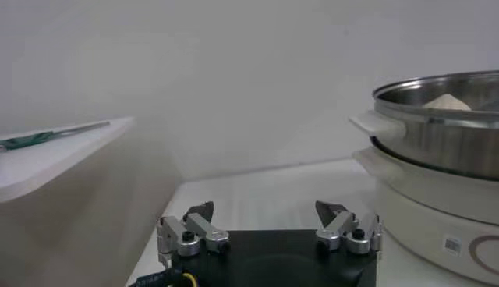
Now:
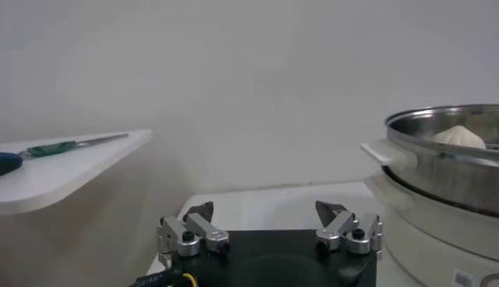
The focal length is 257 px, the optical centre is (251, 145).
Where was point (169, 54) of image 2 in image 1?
[148, 36]
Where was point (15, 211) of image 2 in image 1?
out of view
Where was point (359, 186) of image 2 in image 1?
[350, 164]
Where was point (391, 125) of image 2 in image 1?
[378, 97]
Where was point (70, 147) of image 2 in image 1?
[47, 138]
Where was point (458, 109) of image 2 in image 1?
[445, 79]
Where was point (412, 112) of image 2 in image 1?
[400, 84]
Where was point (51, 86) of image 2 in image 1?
[24, 76]
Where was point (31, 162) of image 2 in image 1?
[5, 154]
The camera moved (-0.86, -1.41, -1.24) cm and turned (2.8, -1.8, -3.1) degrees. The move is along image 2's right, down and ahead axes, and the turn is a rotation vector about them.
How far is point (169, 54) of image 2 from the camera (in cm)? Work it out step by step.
In image 1: (148, 36)
Lens distortion: small
Corrected for the turn = (148, 36) rotated by (-2.8, 1.8, 3.1) degrees = (165, 47)
Parallax in y = 47 - 54 = -7 px, too small to triangulate
Depth ≈ 62.2 cm
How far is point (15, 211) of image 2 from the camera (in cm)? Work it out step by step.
In image 1: out of view, so can't triangulate
Depth ≈ 27.7 cm
